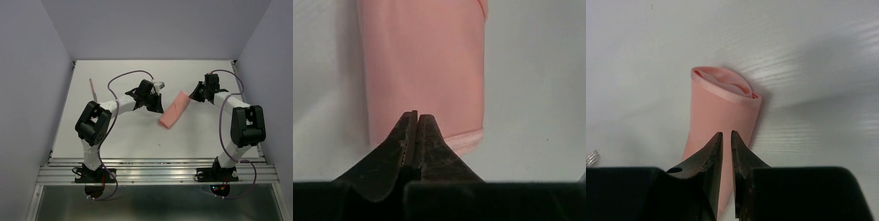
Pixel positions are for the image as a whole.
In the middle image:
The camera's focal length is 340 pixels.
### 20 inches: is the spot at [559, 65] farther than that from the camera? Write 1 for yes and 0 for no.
0

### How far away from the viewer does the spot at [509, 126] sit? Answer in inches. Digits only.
11.1

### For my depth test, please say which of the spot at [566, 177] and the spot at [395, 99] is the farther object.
spot at [566, 177]

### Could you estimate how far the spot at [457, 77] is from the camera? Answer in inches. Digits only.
8.5

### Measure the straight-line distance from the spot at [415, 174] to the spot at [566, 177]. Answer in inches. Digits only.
11.5

